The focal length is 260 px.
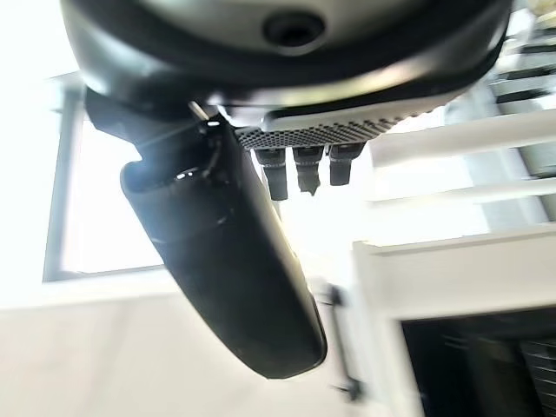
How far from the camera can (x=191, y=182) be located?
0.061m

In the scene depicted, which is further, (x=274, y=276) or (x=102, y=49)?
(x=274, y=276)

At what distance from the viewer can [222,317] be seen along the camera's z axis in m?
0.079

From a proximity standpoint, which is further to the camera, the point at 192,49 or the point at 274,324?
the point at 274,324

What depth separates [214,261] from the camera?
69mm

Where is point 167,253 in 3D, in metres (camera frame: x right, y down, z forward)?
(-0.029, 0.009, 0.068)

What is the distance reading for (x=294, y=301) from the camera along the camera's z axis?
0.082 m

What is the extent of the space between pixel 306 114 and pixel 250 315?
0.192 ft

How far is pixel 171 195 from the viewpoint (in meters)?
0.061

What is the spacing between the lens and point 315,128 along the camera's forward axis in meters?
0.066

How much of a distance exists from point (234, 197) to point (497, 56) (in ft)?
0.211

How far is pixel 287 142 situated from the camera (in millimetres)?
75

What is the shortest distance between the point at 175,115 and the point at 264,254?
4.1 cm

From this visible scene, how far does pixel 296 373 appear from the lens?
3.84 inches

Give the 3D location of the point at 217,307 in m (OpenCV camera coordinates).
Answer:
(-0.017, 0.026, 0.077)

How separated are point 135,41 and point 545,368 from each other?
22.66 inches

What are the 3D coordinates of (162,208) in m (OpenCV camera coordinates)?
(-0.028, -0.002, 0.063)

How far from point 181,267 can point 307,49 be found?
5.9cm

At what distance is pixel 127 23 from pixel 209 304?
0.068 m

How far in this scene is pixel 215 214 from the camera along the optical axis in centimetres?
6.4
